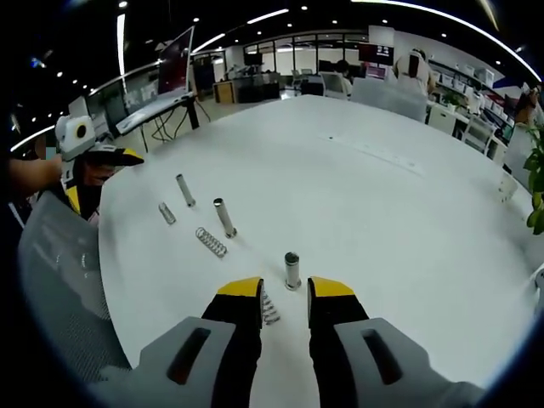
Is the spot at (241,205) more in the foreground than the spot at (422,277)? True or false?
False
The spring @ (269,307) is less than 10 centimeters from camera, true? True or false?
False
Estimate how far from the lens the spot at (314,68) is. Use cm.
About 441.0 centimeters
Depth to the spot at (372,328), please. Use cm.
About 5.0 centimeters
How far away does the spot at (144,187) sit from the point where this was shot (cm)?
About 34.5 centimeters
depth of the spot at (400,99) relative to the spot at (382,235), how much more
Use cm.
About 50.7 centimeters
